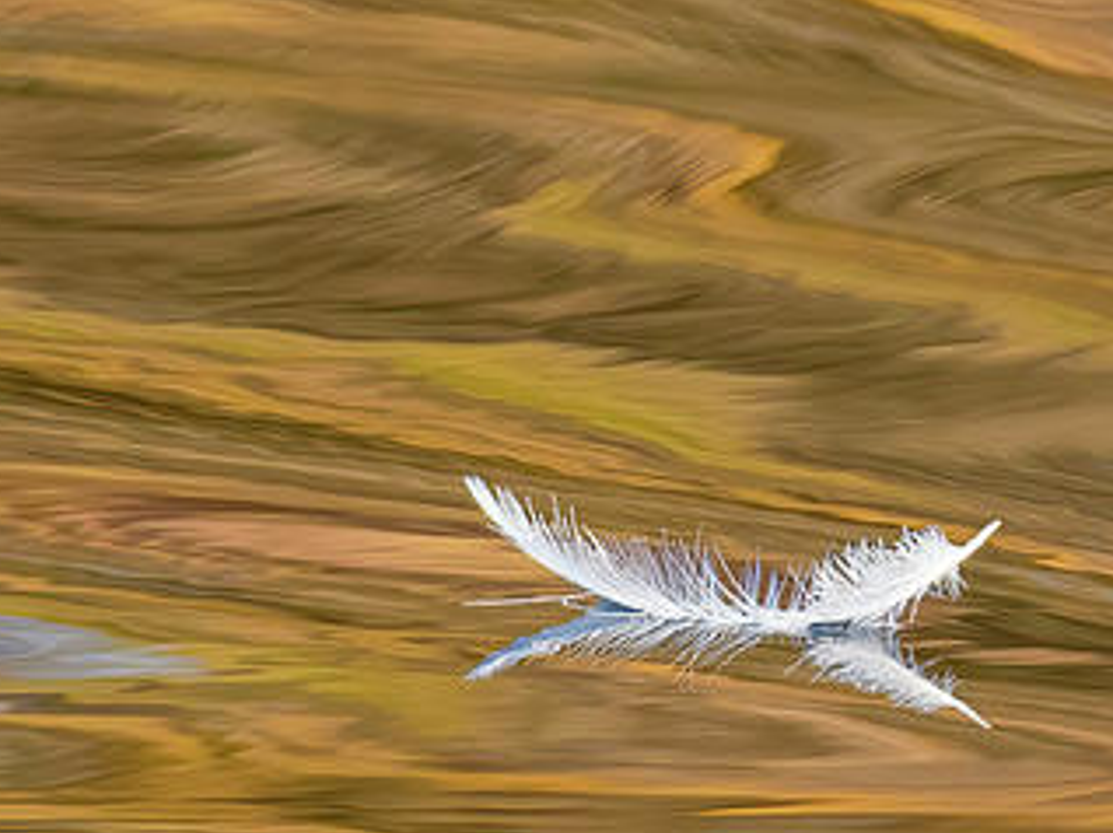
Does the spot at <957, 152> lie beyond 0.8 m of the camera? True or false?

true

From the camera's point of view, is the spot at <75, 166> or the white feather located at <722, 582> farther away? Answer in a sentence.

The spot at <75, 166> sits farther back.

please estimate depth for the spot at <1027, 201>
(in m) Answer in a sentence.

It's about 1.046 m away.

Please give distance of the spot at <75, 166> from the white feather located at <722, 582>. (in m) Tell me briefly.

Estimated: 0.189 m.

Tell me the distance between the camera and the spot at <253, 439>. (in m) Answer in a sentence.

The camera is 0.958 m from the spot at <253, 439>.

